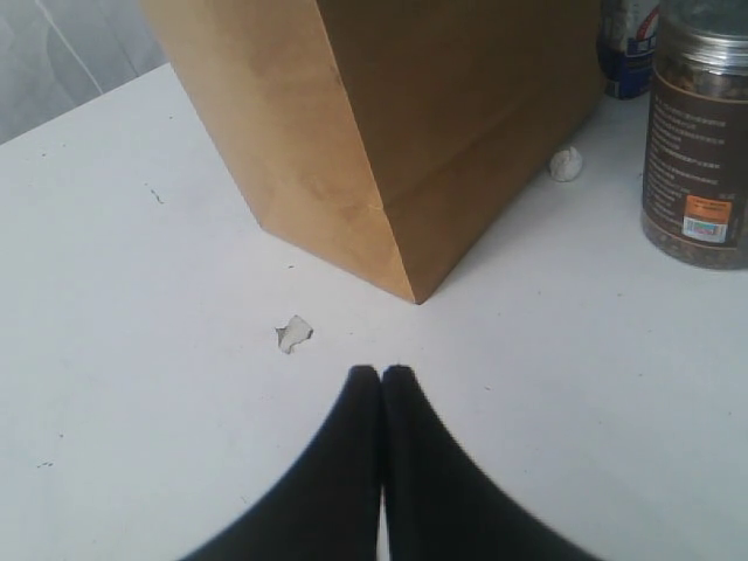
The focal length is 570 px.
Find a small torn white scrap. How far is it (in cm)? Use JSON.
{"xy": [297, 332], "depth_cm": 32.5}
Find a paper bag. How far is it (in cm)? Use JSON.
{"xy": [378, 127], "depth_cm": 23.8}
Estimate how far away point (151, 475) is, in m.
0.28
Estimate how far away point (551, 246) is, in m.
0.33
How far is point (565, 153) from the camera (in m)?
0.36
